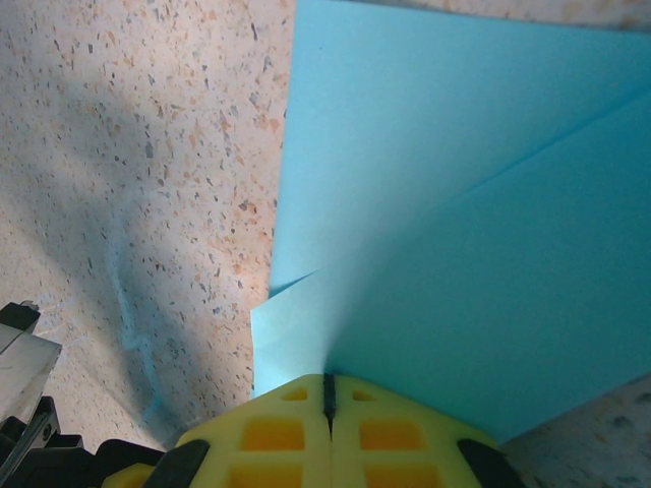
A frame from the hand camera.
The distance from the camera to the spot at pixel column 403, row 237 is 7.0 centimeters.
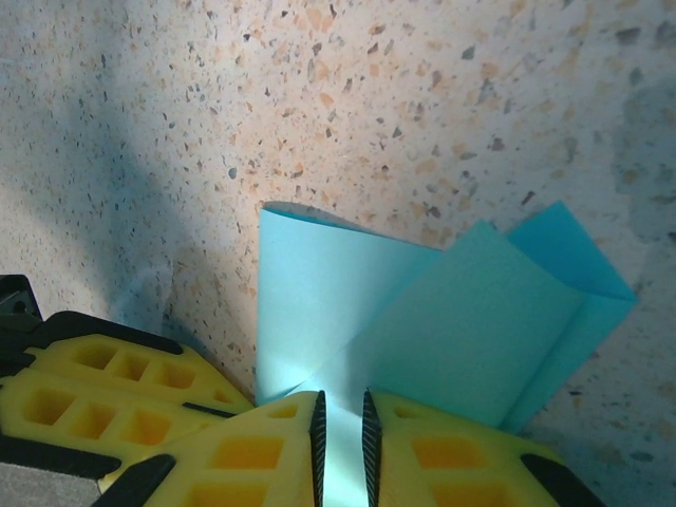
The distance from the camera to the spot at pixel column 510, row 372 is 7.0 centimeters.
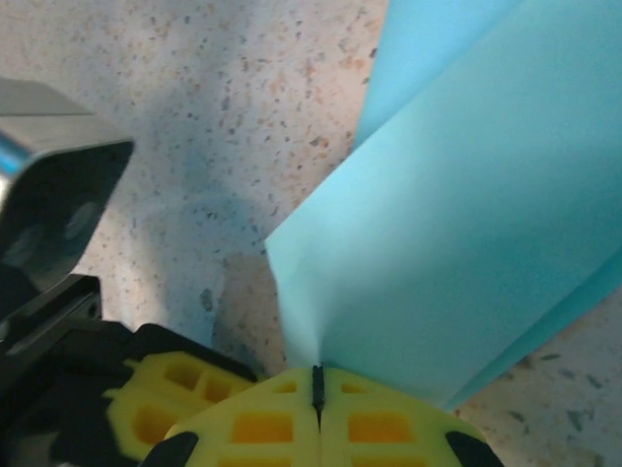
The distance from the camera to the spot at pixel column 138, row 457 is 8.2 centimeters.
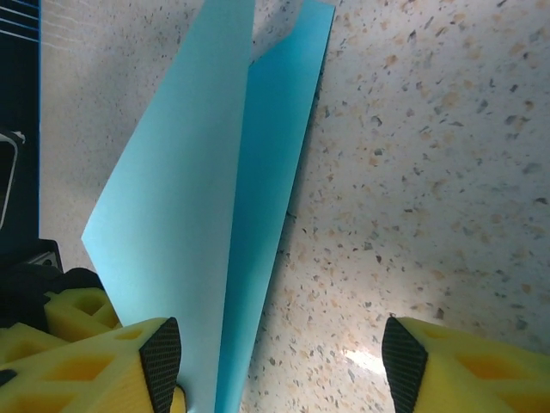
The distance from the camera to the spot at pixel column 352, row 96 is 11.9 centimeters.
